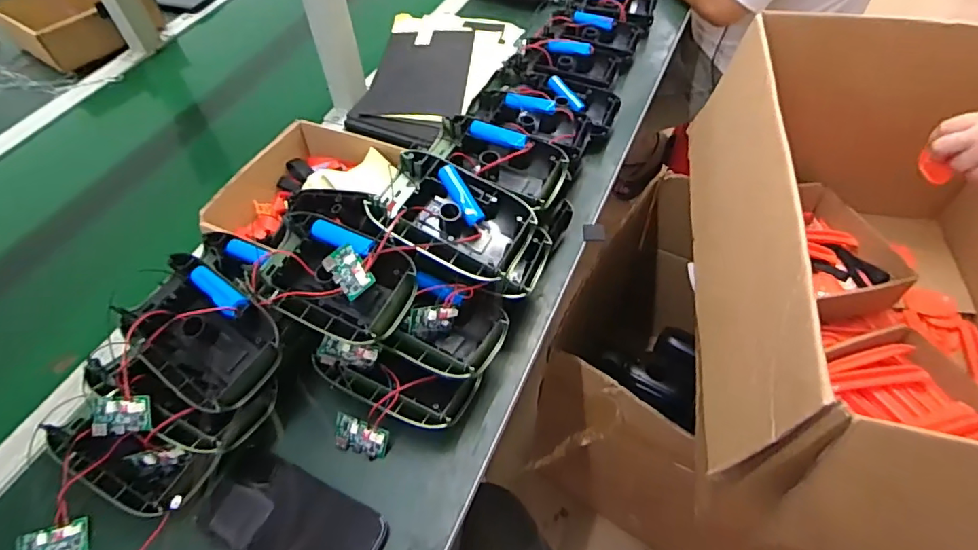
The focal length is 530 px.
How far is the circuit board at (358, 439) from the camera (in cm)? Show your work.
Edge pixels: (335, 429), (388, 447)
True size: about 5.4 cm
Apparent size = sqrt((388 - 335)^2 + (447 - 429)^2) = 56 px
Distance = focal length * true size / apparent size = 530 * 5.4 / 56 = 51.1 cm
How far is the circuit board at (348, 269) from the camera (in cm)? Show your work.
Edge pixels: (332, 251), (365, 291)
True size: about 4.7 cm
Apparent size = sqrt((365 - 332)^2 + (291 - 251)^2) = 52 px
Distance = focal length * true size / apparent size = 530 * 4.7 / 52 = 47.9 cm
